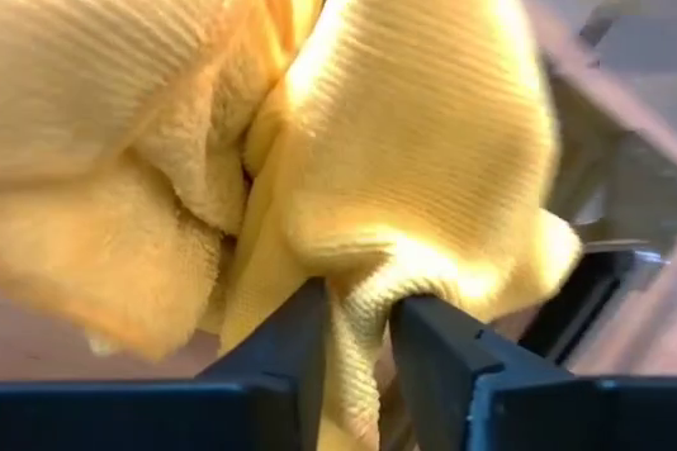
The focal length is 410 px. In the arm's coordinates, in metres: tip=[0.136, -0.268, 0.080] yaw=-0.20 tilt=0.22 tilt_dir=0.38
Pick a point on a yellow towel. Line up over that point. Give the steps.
Yellow towel: pixel (103, 101)
Where the gripper would land: (362, 293)
Offset right in the image ≈ -0.058 m
Offset up in the image ≈ 0.048 m
Image right, in the arm's axes = (cos(yaw), sin(yaw)) = (cos(-0.20), sin(-0.20)) = (0.980, -0.199)
Image up, in the arm's axes = (-sin(yaw), cos(yaw)) = (0.199, 0.980)
Move = offset right × image right + offset up × image up = -0.058 × (0.980, -0.199) + 0.048 × (0.199, 0.980) = (-0.047, 0.059) m
New position = tip + move = (0.136, -0.268) + (-0.047, 0.059) = (0.089, -0.209) m
Distance to move = √((-0.047)² + 0.059²) = 0.075 m
Already lined up (within 0.02 m)? 0.075 ≥ 0.02, so no
